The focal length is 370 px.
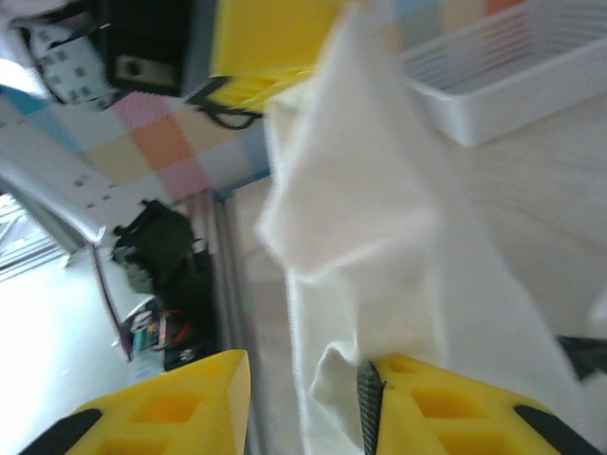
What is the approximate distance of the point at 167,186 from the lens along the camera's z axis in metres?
0.731

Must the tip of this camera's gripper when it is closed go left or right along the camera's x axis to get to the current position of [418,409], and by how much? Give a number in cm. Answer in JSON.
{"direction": "right", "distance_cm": 1.9}

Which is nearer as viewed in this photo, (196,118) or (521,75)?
(521,75)

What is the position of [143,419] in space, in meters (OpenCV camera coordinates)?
(-0.028, 0.034, 0.066)

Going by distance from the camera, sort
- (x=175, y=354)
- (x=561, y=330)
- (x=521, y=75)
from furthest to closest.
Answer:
(x=521, y=75), (x=175, y=354), (x=561, y=330)

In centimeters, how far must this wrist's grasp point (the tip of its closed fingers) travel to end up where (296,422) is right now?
28.0

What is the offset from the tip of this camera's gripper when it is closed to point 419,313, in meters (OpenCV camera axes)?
(0.029, -0.014, 0.000)

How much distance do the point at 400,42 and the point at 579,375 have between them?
2.041ft

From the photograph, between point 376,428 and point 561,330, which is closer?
point 376,428

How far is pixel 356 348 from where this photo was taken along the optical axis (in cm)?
8.7

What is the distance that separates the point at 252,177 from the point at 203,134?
132 millimetres

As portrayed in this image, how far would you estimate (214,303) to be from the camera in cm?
48.2

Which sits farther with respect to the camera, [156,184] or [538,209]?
[156,184]

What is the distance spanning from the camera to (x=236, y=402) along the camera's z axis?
0.256 feet

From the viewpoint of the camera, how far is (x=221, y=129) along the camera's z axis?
2.275 ft

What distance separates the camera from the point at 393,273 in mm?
89

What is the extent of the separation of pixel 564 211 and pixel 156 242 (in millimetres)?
461

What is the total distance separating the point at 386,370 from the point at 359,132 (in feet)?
0.179

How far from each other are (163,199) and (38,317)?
292mm

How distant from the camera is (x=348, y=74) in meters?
0.089

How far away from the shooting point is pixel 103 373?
45.8cm

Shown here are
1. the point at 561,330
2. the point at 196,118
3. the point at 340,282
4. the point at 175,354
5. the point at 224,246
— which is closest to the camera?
the point at 340,282

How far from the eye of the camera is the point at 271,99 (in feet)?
0.418

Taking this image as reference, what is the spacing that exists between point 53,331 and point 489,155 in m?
0.701

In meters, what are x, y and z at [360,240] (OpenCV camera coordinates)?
(0.015, 0.003, 0.091)

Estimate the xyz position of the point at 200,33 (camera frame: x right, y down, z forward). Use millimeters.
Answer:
(-33, -65, 122)

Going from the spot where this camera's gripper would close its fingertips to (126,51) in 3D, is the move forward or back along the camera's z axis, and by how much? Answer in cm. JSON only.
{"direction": "forward", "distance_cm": 5.3}
